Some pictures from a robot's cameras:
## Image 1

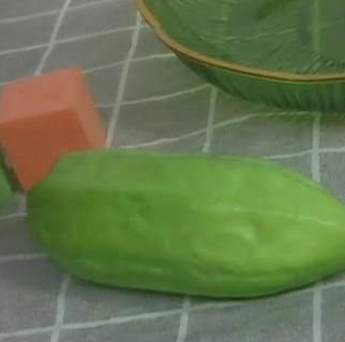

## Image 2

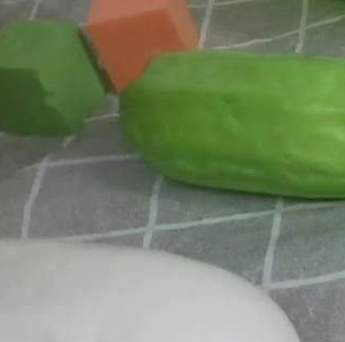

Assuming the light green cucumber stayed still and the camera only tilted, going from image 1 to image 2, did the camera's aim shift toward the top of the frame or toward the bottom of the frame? toward the bottom of the frame
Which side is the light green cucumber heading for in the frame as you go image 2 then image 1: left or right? left
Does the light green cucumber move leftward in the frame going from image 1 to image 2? no
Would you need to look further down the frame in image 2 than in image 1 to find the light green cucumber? no
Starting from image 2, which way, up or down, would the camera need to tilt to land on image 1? up
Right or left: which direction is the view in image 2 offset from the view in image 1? left
